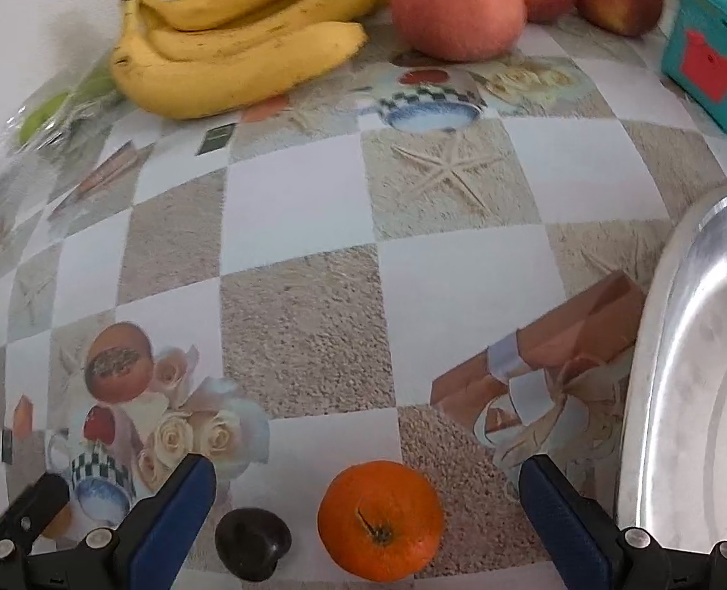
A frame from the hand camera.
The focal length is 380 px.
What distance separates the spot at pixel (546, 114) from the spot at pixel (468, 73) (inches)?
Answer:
~1.9 in
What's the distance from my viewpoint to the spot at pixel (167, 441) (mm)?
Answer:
Depth: 136 mm.
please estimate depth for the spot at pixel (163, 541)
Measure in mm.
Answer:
Somewhere near 65 mm.
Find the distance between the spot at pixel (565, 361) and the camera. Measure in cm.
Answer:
I'd estimate 11.8 cm.
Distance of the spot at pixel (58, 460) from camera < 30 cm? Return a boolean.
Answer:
true
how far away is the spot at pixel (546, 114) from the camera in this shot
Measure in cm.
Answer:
Close to 15.8 cm.
